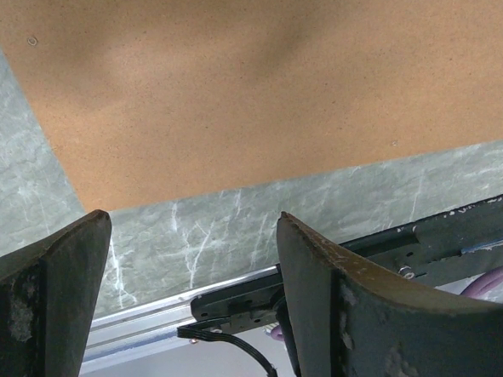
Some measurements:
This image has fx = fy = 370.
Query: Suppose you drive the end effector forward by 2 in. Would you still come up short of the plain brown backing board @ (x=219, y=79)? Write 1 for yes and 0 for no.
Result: 1
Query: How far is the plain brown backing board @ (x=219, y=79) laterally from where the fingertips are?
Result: 12 mm right
